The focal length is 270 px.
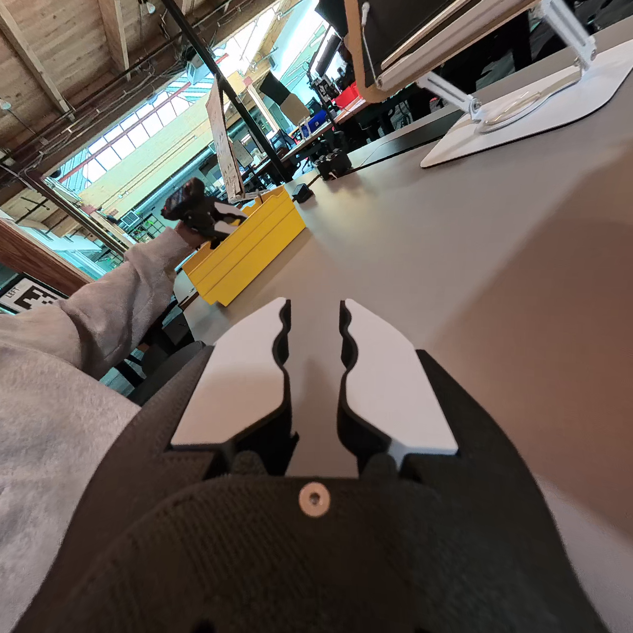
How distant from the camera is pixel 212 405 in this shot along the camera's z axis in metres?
0.07

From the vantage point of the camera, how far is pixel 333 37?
179.2 centimetres

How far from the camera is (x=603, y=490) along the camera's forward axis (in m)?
0.11

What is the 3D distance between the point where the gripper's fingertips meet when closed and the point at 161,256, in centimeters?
58.3

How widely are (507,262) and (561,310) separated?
6.3 centimetres

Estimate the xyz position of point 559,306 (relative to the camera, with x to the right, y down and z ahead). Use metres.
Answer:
(0.155, -0.006, 0.169)

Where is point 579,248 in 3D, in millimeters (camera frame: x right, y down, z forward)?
(185, -48, 188)

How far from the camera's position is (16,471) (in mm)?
215

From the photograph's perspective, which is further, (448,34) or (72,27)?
(72,27)

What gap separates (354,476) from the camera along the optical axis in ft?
0.58

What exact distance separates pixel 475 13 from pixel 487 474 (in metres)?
0.40

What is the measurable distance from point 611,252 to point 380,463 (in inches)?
8.77

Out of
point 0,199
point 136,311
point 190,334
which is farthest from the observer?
point 0,199

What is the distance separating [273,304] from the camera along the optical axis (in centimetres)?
12.0

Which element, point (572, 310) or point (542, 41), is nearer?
point (572, 310)

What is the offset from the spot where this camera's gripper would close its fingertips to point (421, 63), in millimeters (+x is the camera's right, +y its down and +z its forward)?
(128, -300, 176)

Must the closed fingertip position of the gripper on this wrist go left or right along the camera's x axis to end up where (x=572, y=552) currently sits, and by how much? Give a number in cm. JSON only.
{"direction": "right", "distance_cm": 10.2}

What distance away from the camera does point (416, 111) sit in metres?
2.01

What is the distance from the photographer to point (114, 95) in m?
4.80

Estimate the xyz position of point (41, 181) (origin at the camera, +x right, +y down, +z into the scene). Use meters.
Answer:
(-4.786, -2.357, 4.626)

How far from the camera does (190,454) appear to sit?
0.203 ft

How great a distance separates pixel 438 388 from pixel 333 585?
0.181 feet

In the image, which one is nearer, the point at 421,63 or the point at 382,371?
the point at 382,371

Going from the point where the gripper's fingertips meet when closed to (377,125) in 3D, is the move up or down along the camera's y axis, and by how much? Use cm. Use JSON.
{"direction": "up", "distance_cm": 171.3}

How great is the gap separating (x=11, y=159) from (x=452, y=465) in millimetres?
7125

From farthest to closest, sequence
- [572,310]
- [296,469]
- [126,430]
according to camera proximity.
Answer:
[296,469]
[572,310]
[126,430]

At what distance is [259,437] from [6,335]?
493 mm
